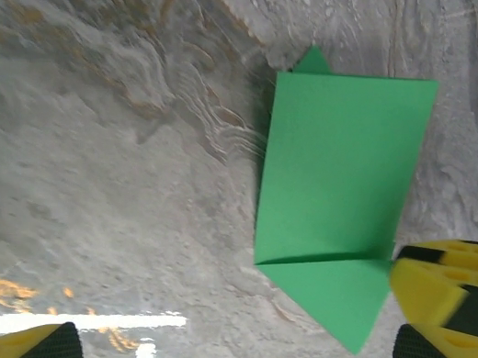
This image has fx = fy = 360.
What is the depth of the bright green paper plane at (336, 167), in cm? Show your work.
True size ≈ 13.0 cm
Edges: (303, 307), (359, 76)
Size in pixels = √((359 − 303)² + (307 − 76)²) = 238 px
Depth = focal length × true size ÷ size in pixels = 360 × 13.0 ÷ 238 = 19.7 cm
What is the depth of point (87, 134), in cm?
12.6
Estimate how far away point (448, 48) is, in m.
0.247
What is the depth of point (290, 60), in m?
0.171
